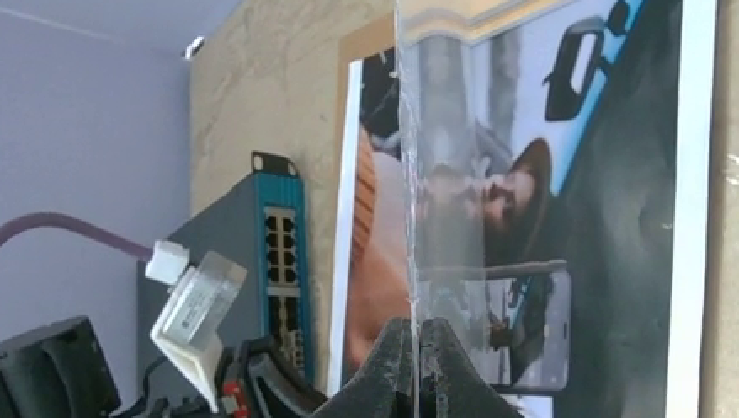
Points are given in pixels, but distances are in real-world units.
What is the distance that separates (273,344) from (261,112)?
0.341 meters

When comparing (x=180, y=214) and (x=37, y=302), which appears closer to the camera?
(x=37, y=302)

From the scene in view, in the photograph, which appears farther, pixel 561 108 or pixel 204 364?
pixel 561 108

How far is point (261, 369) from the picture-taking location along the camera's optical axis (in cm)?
37.0

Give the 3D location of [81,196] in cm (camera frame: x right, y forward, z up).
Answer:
(-30.9, 81.7, 1.2)

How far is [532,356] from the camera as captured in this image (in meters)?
0.379

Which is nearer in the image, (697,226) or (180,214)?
(697,226)

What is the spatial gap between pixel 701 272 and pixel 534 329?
100mm

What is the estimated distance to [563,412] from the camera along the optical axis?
0.357 meters

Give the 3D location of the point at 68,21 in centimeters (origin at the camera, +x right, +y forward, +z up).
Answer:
(-33.0, 84.4, 20.5)

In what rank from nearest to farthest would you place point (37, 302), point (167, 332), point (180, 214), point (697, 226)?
point (697, 226) < point (167, 332) < point (37, 302) < point (180, 214)

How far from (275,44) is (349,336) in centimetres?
30.2

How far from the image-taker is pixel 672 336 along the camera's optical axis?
31.2cm

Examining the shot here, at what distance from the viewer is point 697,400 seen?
29.8 centimetres

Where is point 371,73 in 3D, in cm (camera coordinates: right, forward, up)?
(0.2, 54.0, 9.7)

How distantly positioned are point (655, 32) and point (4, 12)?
0.719m

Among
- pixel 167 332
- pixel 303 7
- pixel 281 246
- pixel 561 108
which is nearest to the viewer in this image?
pixel 167 332

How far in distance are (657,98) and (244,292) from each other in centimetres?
36.1

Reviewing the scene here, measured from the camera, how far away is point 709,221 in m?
0.310

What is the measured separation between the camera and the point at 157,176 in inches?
34.30

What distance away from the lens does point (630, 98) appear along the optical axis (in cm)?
34.9

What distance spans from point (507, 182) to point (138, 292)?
52.3 centimetres

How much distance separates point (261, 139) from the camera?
69.3 centimetres
